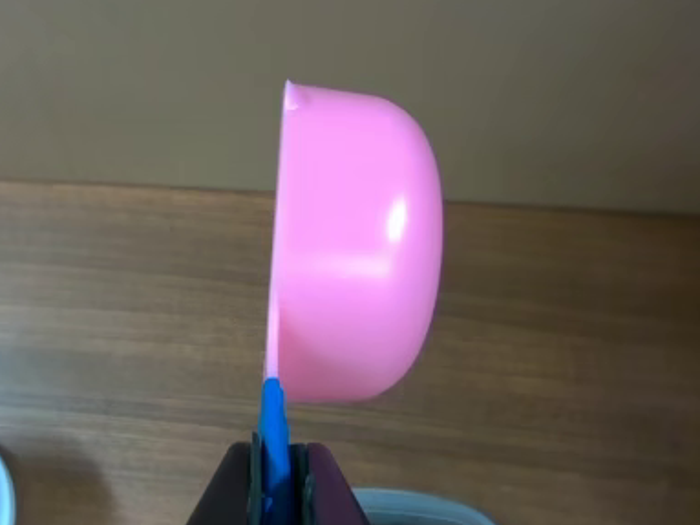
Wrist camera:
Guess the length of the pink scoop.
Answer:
62 mm.
